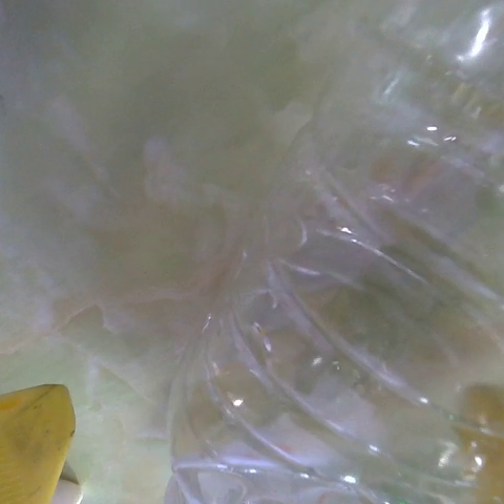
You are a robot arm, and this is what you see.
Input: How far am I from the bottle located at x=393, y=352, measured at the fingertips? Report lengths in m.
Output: Around 0.034 meters, I'd say.
